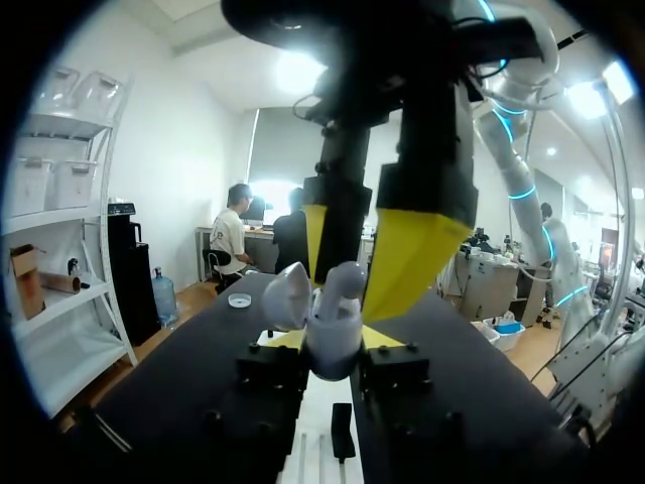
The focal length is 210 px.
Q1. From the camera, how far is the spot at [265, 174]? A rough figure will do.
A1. about 2.8 m

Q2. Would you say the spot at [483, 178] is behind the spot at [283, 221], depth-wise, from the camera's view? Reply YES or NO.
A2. YES

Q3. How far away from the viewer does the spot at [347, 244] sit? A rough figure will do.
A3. about 0.1 m

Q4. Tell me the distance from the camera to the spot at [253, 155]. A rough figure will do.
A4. about 2.7 m

